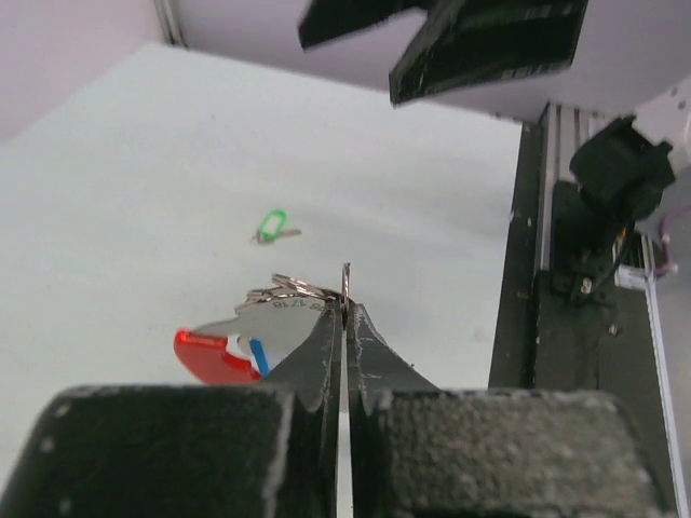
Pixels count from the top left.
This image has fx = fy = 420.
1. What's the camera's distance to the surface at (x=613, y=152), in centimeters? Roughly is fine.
41 centimeters
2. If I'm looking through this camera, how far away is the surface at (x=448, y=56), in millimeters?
168 millimeters
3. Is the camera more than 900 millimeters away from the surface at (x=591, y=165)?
nope
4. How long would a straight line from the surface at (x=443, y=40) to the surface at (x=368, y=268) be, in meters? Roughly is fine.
0.34 meters
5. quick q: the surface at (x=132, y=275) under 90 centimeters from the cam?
yep
